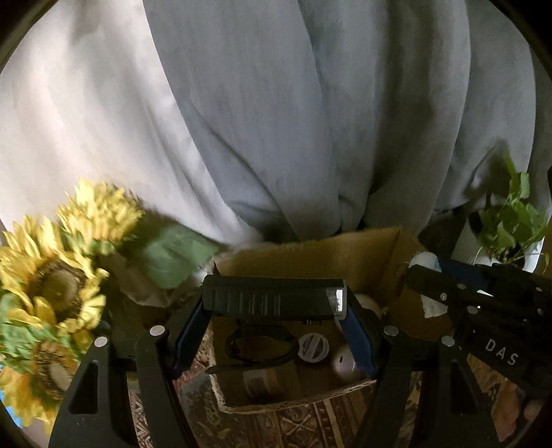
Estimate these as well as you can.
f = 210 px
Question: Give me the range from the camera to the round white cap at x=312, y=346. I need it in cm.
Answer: 25 centimeters.

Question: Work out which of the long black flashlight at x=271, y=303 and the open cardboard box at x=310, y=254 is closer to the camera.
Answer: The long black flashlight.

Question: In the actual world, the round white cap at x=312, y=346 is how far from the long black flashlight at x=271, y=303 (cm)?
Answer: 20 centimeters.

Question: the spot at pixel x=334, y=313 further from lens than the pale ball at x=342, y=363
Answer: No.

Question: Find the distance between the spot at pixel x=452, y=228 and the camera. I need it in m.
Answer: 0.31 meters.

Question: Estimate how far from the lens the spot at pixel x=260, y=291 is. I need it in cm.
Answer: 9 centimeters.

